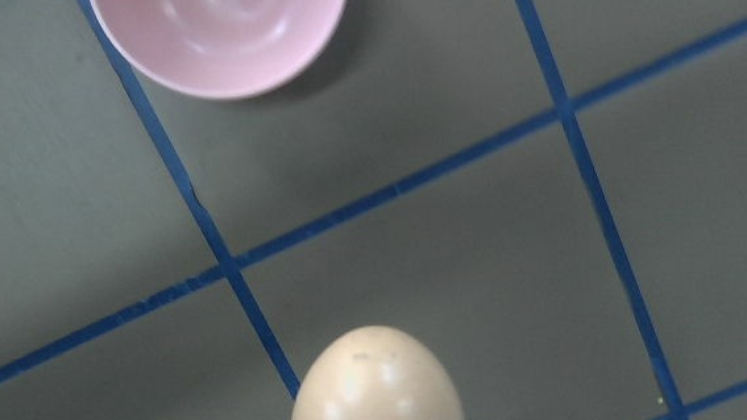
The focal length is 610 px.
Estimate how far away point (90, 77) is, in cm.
37.2
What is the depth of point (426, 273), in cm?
40.4
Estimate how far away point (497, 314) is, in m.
0.411
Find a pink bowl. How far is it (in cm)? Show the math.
Position in the image: (218, 9)
Endpoints: (95, 11), (341, 11)
Size in the image = 341 - 95 = 246 px
Physical size ~ 13.1 cm
Distance = focal length * physical size / size in the image = 610 * 13.1 / 246 = 32.5 cm
